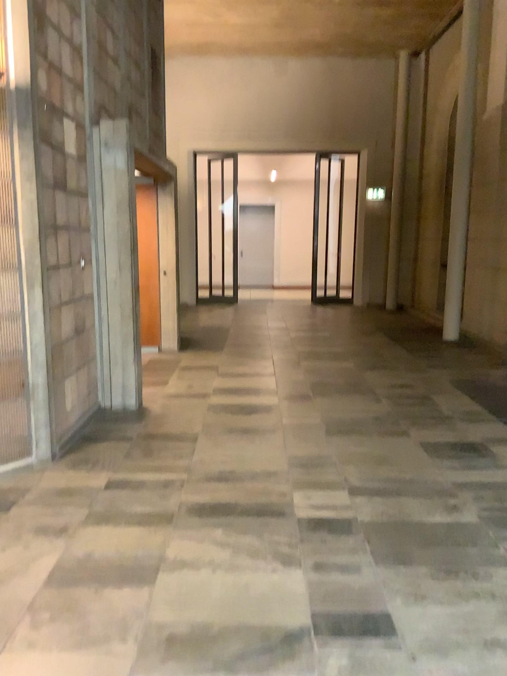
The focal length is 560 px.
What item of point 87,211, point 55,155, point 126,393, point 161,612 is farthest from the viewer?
point 126,393

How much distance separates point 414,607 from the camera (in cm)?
213

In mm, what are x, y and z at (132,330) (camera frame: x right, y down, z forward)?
(-975, -4, 4547)

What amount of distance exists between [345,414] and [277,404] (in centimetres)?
60

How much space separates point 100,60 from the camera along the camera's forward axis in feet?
14.6

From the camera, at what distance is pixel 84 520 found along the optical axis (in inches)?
109

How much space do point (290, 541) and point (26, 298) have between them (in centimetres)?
200

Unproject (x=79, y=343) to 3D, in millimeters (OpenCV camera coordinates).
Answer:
(-1246, 92, 4039)

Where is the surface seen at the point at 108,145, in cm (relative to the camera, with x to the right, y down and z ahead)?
(-113, -145, 439)

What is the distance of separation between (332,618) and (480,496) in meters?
1.38

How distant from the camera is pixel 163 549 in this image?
8.25ft

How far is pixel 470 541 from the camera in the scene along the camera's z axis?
2588 mm

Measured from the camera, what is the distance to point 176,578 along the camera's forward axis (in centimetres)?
230

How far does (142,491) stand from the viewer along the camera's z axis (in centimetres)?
309

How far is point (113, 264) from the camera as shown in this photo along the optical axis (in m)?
4.46

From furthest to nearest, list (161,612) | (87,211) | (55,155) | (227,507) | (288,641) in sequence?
(87,211) → (55,155) → (227,507) → (161,612) → (288,641)

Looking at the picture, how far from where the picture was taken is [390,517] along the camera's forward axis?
111 inches

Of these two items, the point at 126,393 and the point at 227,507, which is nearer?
the point at 227,507

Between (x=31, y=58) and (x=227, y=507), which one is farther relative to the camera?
(x=31, y=58)

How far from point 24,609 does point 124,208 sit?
10.2 ft

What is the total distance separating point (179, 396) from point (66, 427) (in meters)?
1.34

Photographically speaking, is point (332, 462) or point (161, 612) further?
point (332, 462)

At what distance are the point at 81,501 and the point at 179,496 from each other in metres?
0.51
